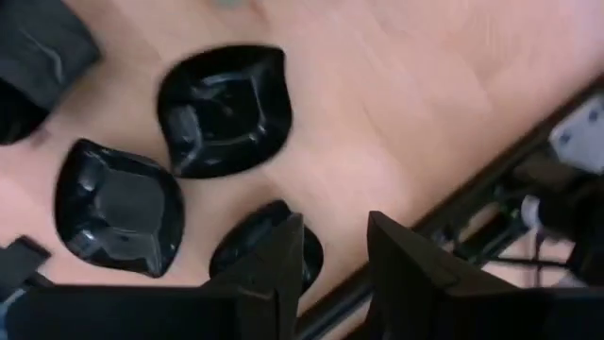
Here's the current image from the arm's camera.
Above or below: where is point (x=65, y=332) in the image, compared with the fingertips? Below
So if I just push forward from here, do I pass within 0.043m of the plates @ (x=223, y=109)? No
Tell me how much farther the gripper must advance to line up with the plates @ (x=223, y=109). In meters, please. Roughly 0.095m
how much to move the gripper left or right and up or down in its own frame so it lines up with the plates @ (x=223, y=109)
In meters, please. Left 0.061m, up 0.025m
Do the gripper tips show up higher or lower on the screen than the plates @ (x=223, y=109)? Lower
